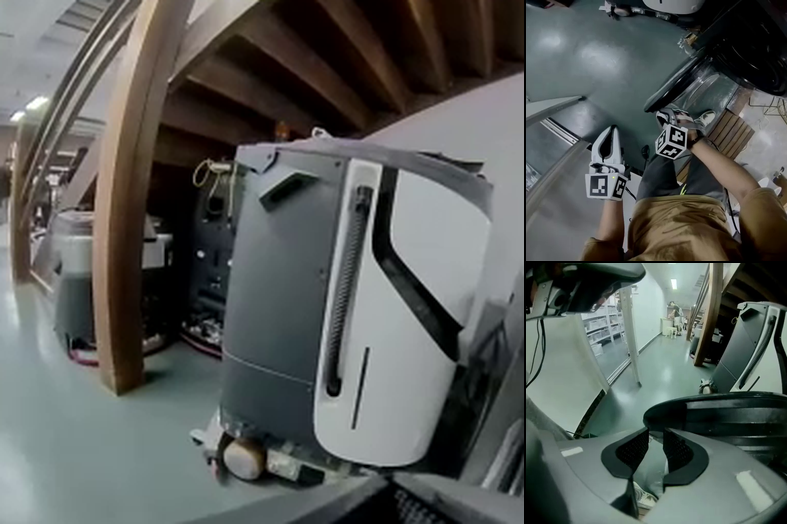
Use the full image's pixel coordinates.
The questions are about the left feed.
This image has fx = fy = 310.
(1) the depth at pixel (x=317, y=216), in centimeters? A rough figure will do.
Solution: Estimated at 72 centimeters.
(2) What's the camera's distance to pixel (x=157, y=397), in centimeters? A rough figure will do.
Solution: 134 centimeters from the camera.
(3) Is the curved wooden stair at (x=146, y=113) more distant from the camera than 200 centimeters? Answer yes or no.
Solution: No
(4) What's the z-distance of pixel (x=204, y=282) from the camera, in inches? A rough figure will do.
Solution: It's roughly 70 inches from the lens.
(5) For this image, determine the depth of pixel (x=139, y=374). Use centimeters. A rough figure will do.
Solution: Roughly 139 centimeters.
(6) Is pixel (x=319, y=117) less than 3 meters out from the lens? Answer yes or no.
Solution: Yes
